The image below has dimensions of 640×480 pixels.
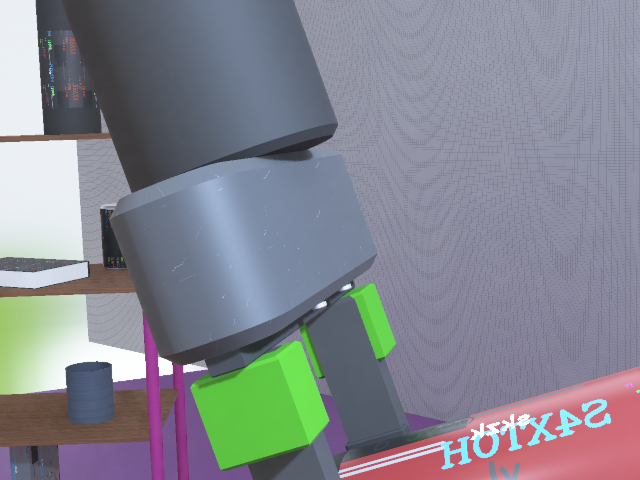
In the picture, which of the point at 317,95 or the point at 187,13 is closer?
the point at 187,13

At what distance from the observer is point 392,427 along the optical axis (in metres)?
0.386

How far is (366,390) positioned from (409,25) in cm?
368.5

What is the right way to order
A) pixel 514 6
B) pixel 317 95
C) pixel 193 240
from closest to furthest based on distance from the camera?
pixel 193 240, pixel 317 95, pixel 514 6

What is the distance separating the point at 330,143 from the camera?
4.308 meters

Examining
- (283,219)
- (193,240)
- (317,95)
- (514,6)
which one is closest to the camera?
(193,240)

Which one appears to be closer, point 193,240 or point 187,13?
point 193,240

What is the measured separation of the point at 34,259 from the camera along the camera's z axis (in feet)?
5.672

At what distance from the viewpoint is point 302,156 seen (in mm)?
353

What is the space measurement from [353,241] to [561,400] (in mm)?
95

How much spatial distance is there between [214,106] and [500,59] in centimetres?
349.1

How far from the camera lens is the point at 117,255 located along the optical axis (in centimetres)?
174.8

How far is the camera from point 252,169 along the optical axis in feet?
0.969

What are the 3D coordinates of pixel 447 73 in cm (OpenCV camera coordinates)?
(47.4, -61.9, 385.1)

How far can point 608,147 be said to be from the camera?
11.235ft

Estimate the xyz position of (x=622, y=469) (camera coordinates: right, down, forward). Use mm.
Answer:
(86, 65, 294)

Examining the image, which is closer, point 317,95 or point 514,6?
point 317,95

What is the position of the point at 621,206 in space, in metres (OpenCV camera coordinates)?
(0.995, -0.111, 3.414)

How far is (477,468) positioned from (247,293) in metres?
0.094

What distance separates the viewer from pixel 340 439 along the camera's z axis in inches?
151.66

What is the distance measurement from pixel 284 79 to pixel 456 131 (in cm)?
358.7

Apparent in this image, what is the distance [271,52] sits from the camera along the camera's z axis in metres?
0.318

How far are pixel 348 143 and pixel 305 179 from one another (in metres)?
3.916
